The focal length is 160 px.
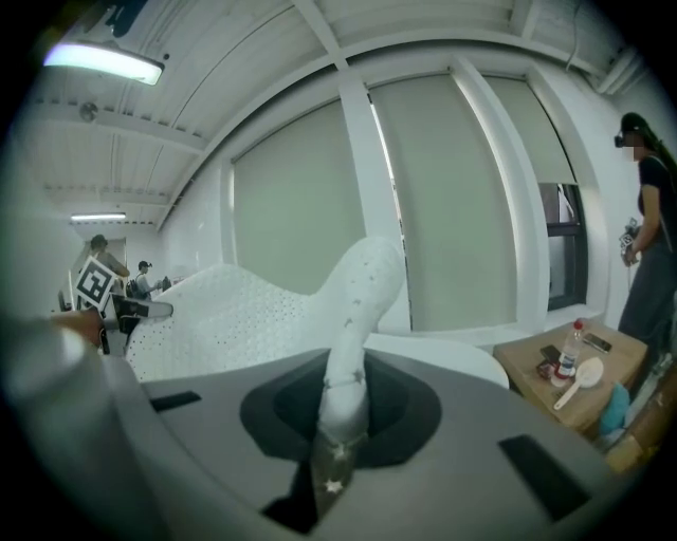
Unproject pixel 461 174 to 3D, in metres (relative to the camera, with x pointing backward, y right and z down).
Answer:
(-0.834, 0.792, -0.637)

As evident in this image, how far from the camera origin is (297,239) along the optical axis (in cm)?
132.4

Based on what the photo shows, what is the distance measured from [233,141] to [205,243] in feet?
4.272

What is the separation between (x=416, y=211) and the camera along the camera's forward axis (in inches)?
38.64

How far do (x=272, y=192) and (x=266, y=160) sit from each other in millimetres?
430

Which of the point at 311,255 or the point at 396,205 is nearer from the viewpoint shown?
the point at 396,205

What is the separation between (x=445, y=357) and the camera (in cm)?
70.2

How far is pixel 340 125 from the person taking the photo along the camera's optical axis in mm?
1084

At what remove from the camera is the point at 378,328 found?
38.27 inches

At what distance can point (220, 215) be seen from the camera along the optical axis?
1497mm

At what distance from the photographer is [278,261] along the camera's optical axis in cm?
142.0

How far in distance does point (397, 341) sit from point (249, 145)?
2449 mm

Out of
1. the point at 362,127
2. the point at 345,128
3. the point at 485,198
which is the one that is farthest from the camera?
the point at 345,128

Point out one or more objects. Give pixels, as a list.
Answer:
- mat (354, 318)

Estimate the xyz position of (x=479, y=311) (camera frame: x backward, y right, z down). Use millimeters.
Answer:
(-883, 934, 287)

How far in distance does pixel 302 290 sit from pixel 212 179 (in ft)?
6.190

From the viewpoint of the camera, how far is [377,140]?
872 mm

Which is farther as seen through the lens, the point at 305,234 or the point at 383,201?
the point at 305,234
